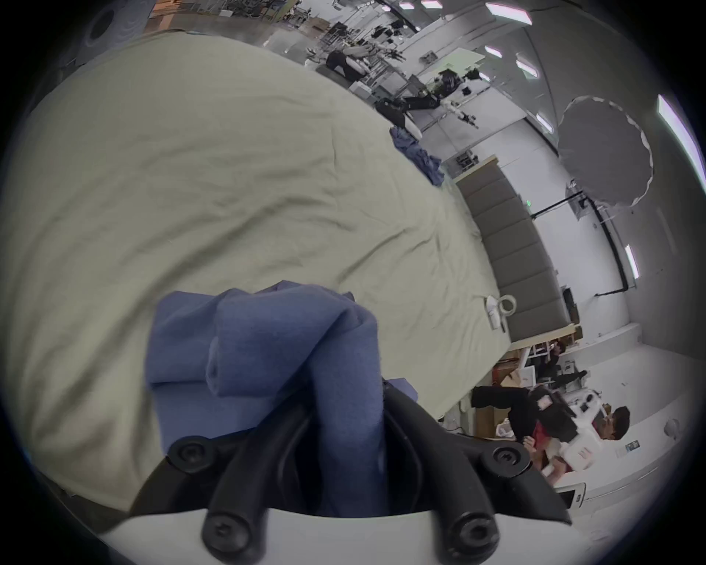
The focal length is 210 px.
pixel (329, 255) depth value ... 0.26 metres
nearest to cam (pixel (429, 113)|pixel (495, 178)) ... pixel (495, 178)
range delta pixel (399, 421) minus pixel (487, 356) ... -0.48 metres
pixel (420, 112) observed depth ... 2.94 metres
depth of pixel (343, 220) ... 0.30 metres
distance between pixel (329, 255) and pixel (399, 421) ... 0.22 metres
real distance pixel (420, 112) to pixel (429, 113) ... 0.27 metres
